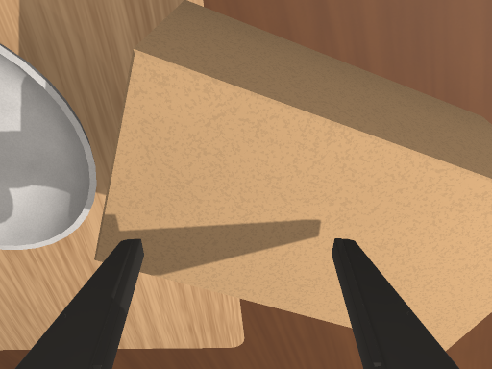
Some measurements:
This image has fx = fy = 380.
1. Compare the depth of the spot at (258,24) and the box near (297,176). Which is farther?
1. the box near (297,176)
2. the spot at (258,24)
2
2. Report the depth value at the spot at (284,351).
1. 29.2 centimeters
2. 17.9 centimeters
1
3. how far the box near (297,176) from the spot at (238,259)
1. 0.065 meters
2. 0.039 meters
2
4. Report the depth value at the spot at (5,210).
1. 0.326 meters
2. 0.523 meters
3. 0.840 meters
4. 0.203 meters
4
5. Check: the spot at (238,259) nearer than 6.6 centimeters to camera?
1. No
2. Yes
1
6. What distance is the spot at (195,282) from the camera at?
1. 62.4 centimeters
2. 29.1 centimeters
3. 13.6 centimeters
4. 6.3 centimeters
3
